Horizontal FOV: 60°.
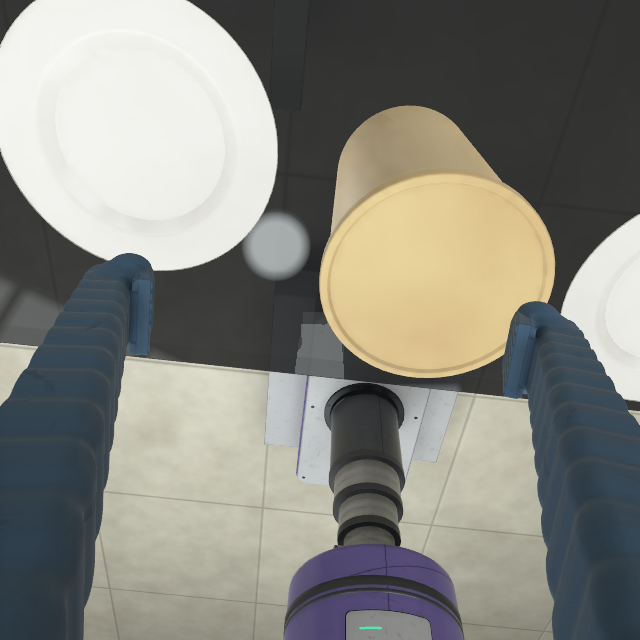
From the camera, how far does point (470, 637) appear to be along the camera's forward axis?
2329 mm

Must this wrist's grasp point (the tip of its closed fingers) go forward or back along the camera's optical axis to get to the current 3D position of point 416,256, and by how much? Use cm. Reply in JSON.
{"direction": "forward", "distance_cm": 2.9}

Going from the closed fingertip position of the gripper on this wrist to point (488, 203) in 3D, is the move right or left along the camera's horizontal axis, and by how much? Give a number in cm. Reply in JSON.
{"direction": "right", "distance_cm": 9.0}

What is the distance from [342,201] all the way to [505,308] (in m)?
0.129

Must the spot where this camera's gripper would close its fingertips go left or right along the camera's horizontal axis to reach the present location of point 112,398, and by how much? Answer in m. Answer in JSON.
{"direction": "left", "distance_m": 0.065}

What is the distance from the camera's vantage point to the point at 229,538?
2033 mm

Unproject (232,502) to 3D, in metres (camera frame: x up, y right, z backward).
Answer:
(-0.639, -0.306, -1.923)

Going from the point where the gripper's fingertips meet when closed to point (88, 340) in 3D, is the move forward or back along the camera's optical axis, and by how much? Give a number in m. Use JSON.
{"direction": "back", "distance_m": 0.134}

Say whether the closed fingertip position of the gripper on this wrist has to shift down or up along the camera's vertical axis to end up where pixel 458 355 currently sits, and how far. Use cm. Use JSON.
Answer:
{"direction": "down", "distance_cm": 2.4}

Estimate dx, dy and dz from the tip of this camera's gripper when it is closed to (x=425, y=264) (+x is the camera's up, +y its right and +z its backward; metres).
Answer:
(0.033, 0.058, -0.032)

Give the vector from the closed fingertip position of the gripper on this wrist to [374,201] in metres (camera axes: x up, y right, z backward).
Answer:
(0.067, 0.025, -0.010)

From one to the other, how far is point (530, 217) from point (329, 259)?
0.118 meters

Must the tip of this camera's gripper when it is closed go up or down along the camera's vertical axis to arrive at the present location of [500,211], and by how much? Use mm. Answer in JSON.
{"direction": "up", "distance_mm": 62}

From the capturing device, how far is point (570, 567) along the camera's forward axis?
10.7 centimetres

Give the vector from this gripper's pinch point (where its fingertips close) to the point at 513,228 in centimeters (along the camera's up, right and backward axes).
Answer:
(5.3, 10.7, -1.7)

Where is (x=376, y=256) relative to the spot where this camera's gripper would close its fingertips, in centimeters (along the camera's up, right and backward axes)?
(3.8, 2.8, -3.0)

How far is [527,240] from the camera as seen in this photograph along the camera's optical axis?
324 mm

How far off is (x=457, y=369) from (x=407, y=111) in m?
0.233

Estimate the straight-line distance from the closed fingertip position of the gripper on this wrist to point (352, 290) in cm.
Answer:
5.0

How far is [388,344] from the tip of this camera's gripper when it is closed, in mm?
78
